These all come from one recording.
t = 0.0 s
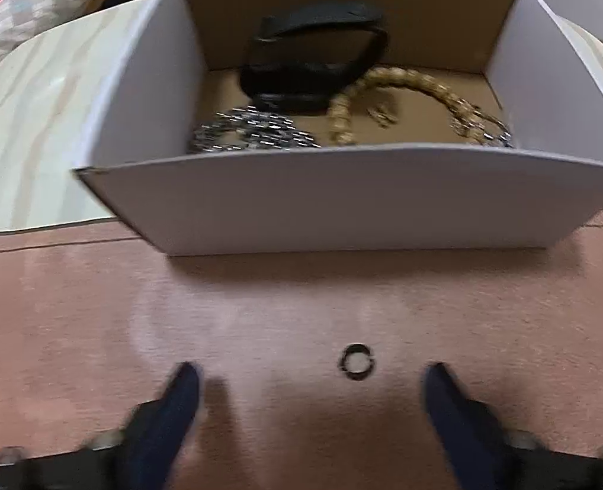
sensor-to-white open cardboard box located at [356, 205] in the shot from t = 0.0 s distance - 10.7 cm
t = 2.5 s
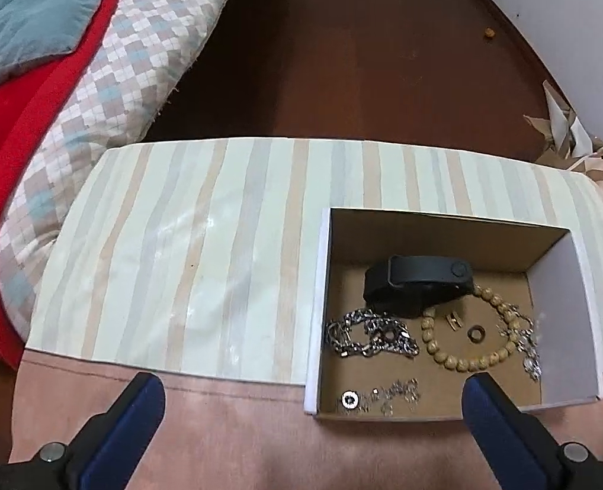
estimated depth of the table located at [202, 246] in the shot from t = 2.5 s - 28.2 cm
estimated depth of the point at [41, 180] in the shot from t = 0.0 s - 16.7 cm
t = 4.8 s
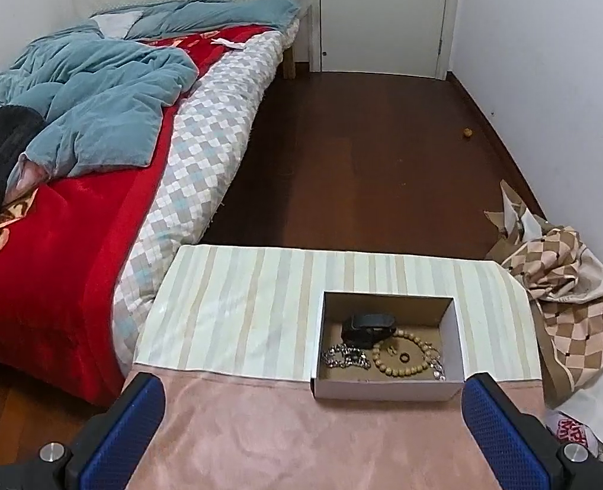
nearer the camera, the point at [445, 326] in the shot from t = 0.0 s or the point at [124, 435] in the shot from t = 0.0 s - the point at [124, 435] in the shot from t = 0.0 s
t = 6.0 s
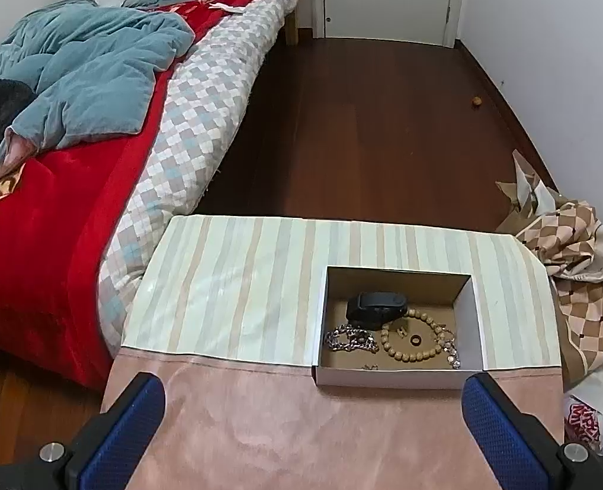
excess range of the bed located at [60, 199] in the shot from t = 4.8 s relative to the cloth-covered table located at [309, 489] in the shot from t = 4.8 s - 28.8 cm
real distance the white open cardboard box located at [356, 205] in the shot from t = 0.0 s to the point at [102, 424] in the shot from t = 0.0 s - 13.1 cm
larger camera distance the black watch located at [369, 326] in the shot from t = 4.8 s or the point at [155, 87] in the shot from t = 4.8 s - the point at [155, 87] in the shot from t = 4.8 s
